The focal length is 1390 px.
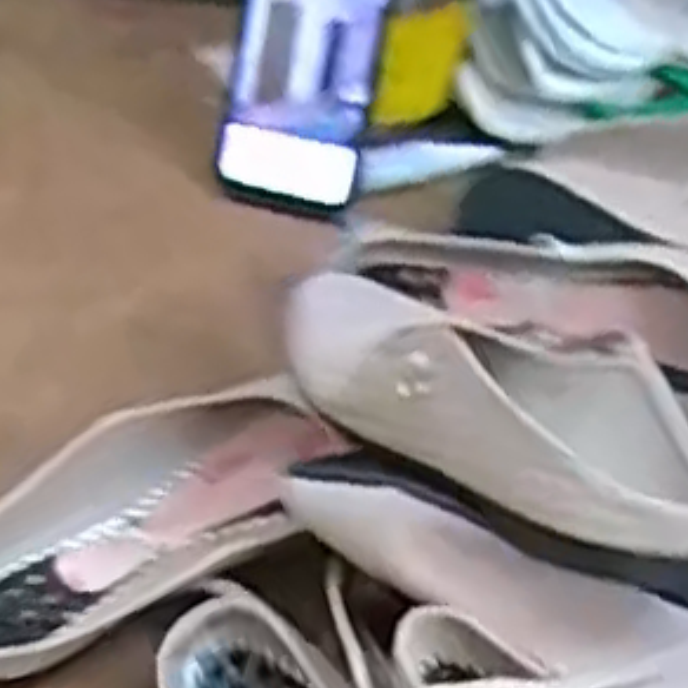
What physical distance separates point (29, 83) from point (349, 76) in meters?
0.24

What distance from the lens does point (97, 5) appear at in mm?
898

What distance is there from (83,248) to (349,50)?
174mm

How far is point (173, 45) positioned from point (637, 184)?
1.089ft

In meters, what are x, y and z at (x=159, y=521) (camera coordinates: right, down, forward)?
(-0.079, 0.076, 0.584)

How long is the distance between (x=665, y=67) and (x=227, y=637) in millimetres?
487

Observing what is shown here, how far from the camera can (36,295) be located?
68.4cm

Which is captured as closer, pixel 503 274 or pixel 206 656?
pixel 206 656

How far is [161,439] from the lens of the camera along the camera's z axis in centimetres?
57.7

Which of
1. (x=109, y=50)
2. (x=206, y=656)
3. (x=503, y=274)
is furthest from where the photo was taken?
(x=109, y=50)

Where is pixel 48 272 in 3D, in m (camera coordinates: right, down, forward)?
(-0.148, -0.036, 0.691)

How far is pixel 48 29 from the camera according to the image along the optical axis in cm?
87.1

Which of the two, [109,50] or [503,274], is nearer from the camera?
[503,274]

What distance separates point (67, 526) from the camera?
1.845 feet

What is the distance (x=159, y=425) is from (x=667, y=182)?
316mm

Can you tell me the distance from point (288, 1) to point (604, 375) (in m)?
0.30

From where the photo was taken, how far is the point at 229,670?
50.9 centimetres

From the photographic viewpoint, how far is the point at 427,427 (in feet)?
1.55

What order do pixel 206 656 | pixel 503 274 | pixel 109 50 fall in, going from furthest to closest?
1. pixel 109 50
2. pixel 503 274
3. pixel 206 656

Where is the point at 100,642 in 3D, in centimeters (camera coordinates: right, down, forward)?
(-9.4, 11.5, 52.5)

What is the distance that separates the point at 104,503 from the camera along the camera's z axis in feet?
1.87

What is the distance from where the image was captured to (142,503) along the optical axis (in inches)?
22.98
